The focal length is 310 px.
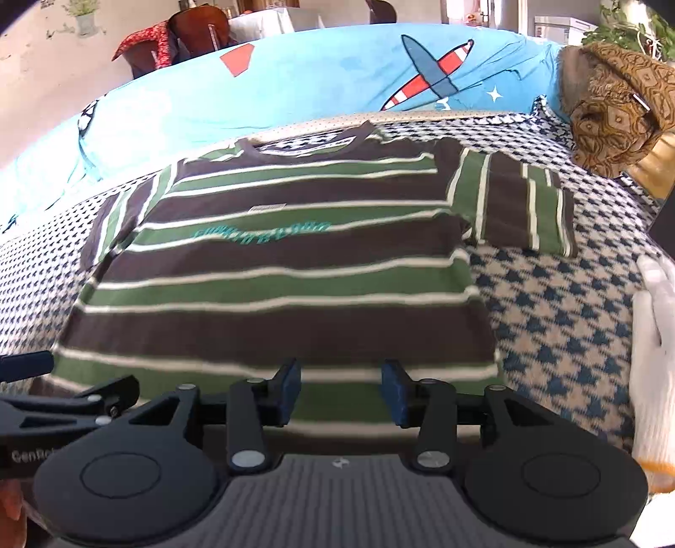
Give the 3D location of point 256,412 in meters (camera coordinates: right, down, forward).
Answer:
(-0.022, 0.031, 0.075)

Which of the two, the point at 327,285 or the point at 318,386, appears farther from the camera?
the point at 327,285

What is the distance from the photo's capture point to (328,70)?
0.399m

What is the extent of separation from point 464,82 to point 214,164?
16.20 inches

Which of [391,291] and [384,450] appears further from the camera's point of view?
[391,291]

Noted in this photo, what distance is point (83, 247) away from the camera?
12.74 inches

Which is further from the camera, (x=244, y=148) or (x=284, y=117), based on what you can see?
(x=284, y=117)

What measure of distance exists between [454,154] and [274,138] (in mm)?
266

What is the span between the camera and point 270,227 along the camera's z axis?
10.92 inches

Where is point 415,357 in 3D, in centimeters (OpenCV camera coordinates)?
(4.2, 3.6, 17.0)

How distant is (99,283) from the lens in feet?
0.880

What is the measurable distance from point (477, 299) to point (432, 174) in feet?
0.536

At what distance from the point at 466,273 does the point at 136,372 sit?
0.791 feet

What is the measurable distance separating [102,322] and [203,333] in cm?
12.7

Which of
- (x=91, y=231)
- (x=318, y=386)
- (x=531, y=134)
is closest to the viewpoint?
(x=318, y=386)

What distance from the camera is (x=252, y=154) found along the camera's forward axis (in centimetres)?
37.7

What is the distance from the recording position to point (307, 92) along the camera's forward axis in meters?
0.416

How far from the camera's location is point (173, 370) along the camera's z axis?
187 mm

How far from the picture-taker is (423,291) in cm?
19.8

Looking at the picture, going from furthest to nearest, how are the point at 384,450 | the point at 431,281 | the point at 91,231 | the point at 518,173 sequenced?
1. the point at 91,231
2. the point at 518,173
3. the point at 431,281
4. the point at 384,450

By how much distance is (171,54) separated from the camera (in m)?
1.049

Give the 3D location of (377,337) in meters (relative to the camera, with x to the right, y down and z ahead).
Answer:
(0.022, 0.026, 0.183)

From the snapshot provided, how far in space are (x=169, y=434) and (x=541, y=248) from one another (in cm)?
26.0
